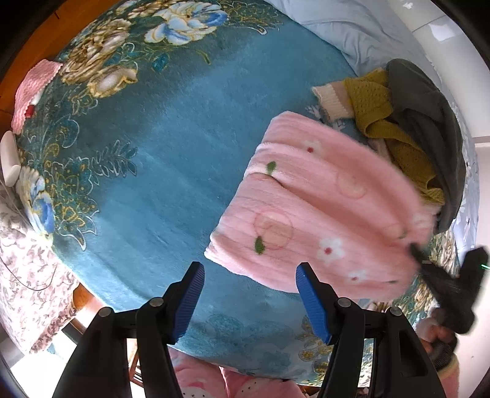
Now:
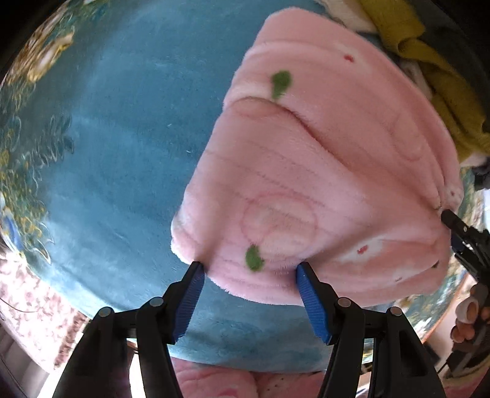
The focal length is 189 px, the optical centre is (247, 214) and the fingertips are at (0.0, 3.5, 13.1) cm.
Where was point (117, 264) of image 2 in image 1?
[152, 259]
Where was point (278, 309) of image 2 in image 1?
[259, 310]
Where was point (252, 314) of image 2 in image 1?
[241, 311]
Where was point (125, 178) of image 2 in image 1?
[175, 204]
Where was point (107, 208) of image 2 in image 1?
[157, 220]
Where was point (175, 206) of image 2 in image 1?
[206, 229]
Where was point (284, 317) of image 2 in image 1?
[262, 318]
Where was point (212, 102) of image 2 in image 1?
[236, 172]
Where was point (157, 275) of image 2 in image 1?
[181, 271]
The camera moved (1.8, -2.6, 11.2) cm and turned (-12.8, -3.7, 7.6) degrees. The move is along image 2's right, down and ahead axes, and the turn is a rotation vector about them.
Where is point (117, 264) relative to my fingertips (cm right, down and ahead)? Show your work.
Match in image 1: (152, 259)
Lens distortion: too large to triangulate
Estimated depth ≈ 16.0 cm
Right of the camera ≈ -13.7 cm
Down from the camera ≈ 5.2 cm
From the fingertips = (right, down, depth) − fingertips = (-13.7, 5.2, 16.0) − (0.0, 3.5, 13.1) = (-13.7, 1.7, 2.9) cm
Between the fingers? no
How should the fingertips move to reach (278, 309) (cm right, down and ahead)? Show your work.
Match in image 1: (259, 310)
Lens distortion: large, but it mostly cancels out here
With the camera's turn undone = (259, 310) rotated by (12.8, 3.7, -7.6) degrees = (279, 259)
Shift in y = 259 − 309 = -50 px
Pixels from centre = 259 − 214 = 45 px
Depth = (focal length × move down − pixels from centre × move ahead) ÷ shift = (189 × (-2.6) − 45 × 11.2) ÷ (-50) = (-491.4 − 504) ÷ (-50) = -995.4 ÷ (-50) = 19.9 cm
Right of the camera ≈ 3.7 cm
Down from the camera ≈ 11.1 cm
From the fingertips = (right, down, depth) − fingertips = (3.7, 11.1, 19.9) − (0.0, 3.5, 13.1) = (3.7, 7.6, 6.8) cm
Between the fingers? no
